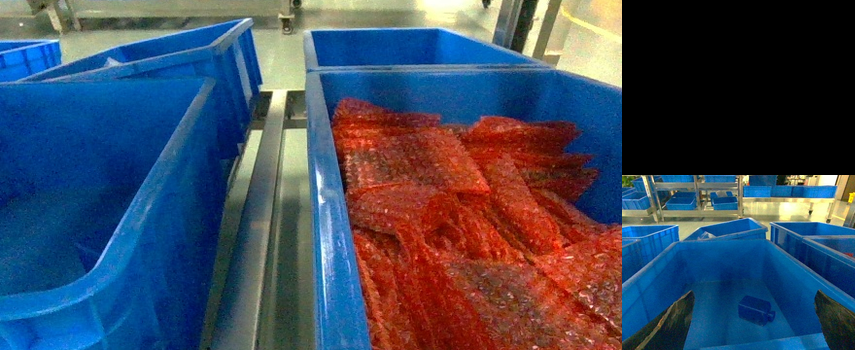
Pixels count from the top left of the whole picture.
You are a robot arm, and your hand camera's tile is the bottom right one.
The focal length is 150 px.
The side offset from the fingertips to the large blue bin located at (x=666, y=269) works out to 20 cm to the left.
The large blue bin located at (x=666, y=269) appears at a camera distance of 37 cm.
